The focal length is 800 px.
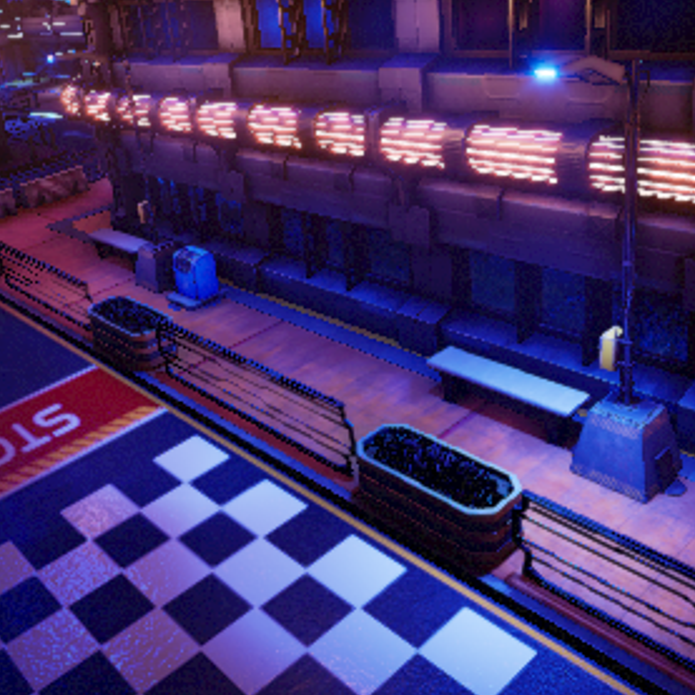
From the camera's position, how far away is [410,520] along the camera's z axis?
465 inches

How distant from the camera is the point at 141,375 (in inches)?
628

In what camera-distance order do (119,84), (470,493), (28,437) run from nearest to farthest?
(470,493) → (28,437) → (119,84)

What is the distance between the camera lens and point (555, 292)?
47.8 feet

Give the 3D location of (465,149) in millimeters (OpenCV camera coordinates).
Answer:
(1700, -3069, 12479)

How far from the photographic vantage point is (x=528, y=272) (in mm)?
14438

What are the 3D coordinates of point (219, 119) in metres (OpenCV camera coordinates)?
(-2.67, -4.80, 16.14)

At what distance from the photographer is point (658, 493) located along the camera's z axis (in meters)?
12.5

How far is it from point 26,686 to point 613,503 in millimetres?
8035

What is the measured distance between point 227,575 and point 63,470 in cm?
392

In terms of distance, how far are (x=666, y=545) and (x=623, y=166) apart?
4772 mm

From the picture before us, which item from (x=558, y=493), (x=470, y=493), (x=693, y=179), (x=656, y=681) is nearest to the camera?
(x=656, y=681)

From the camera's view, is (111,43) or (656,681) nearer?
(656,681)

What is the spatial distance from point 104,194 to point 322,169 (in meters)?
14.2

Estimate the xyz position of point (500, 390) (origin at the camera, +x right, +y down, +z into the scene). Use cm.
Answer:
(222, 53, 1361)

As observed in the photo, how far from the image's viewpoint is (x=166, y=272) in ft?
63.6

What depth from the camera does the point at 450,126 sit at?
41.2 feet

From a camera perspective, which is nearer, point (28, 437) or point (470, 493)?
point (470, 493)

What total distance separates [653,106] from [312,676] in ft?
27.5

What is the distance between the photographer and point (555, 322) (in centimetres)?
1485

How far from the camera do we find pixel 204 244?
66.2 ft

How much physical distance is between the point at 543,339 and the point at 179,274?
8.27 metres

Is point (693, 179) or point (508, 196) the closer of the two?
point (693, 179)
